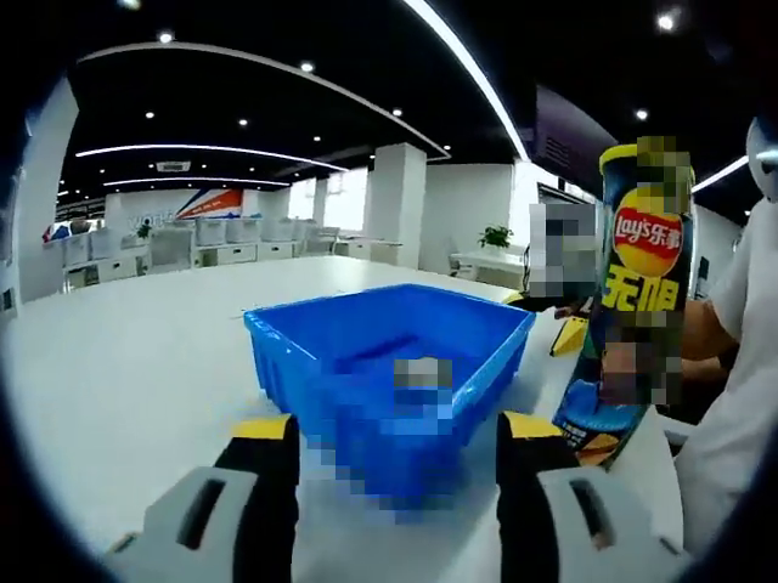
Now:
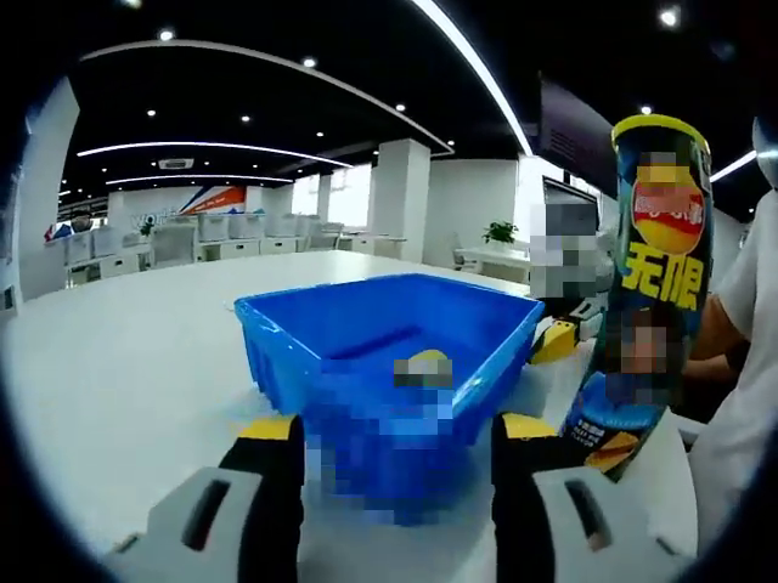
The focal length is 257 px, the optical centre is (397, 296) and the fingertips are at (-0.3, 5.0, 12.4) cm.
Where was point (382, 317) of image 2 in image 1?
[380, 327]
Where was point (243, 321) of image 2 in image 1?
[252, 331]
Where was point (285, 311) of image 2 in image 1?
[290, 322]
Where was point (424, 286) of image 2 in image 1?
[421, 296]
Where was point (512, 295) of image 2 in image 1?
[504, 306]
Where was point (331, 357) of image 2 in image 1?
[334, 364]
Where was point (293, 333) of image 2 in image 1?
[299, 342]
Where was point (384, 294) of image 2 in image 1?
[383, 305]
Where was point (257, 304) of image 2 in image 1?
[265, 316]
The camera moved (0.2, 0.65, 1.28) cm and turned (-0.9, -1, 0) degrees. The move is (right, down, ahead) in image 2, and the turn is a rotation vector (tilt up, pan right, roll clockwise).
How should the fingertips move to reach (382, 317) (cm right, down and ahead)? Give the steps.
Same point in image 1: (380, 327)
Lens distortion: small
Without the rotation = (380, 327) rotated by (0.9, 1, 0) degrees = (385, 323)
Parallax in y = 323 - 317 = 6 px, too small to triangulate
Estimated depth ≈ 28.4 cm
Right of the camera = (x - centre x) × depth / focal length = (382 - 397) × 28.4 / 257 = -1.7 cm
Down from the camera = (y - centre y) × depth / focal length = (317 - 296) × 28.4 / 257 = 2.3 cm
Offset = (right, down, depth) - fingertips = (-1.7, 2.3, 28.4) - (-0.3, 5.0, 12.4) = (-1.4, -2.7, 16.0) cm
If I closed now, would that point be between the fingertips? no
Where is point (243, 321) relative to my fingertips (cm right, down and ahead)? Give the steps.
Same point in image 1: (252, 331)
Lens distortion: too large to triangulate
Estimated depth ≈ 13.7 cm
Right of the camera ≈ -9.5 cm
Down from the camera ≈ 1.5 cm
Offset = (right, down, depth) - fingertips = (-9.5, 1.5, 13.7) - (-0.3, 5.0, 12.4) = (-9.2, -3.5, 1.3) cm
If I closed now, would that point be between the fingertips? no
